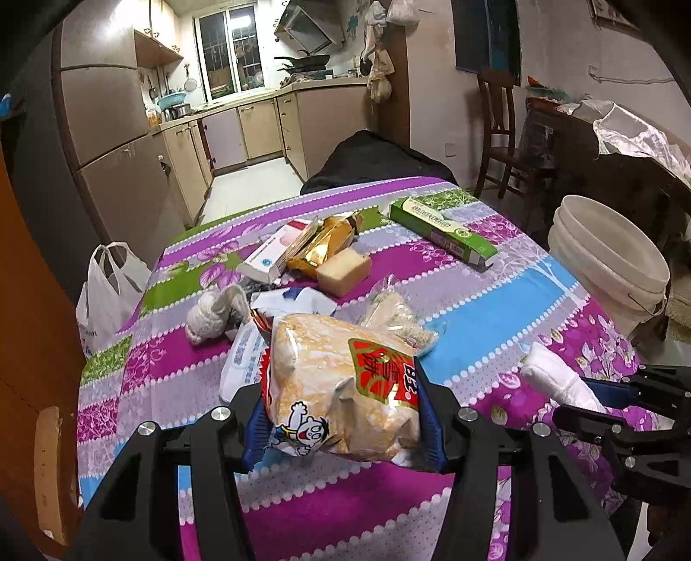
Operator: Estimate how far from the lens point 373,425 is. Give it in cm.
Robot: About 7.7 cm from the camera.
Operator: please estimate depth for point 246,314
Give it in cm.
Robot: Depth: 20.9 cm.
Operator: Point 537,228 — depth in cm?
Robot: 123.2 cm.
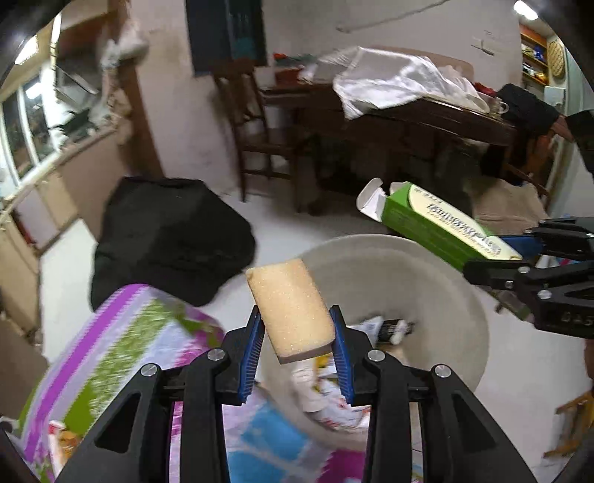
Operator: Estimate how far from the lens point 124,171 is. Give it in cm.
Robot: About 107.7 cm from the camera.
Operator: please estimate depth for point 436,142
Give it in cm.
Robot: Depth: 121.1 cm.
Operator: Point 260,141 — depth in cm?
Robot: 117.6 cm.
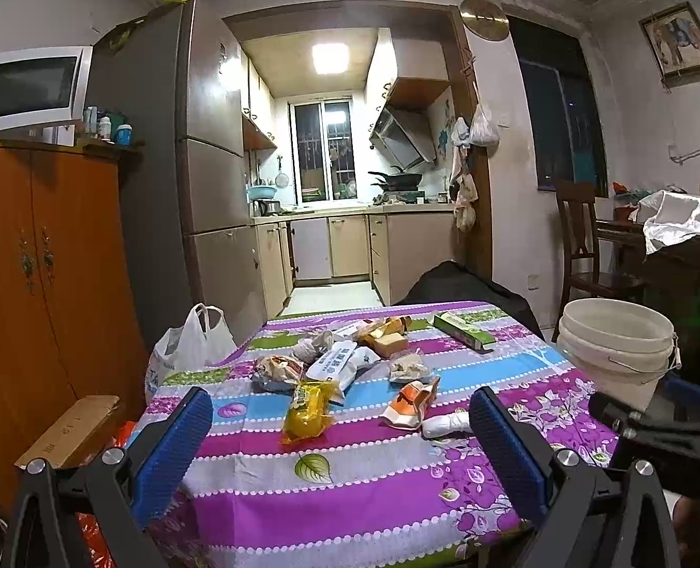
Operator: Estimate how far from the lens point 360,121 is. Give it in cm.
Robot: About 359.5 cm from the camera.
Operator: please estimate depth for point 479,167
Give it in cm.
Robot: Depth: 167.9 cm.
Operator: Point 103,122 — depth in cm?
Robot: 77.8 cm.
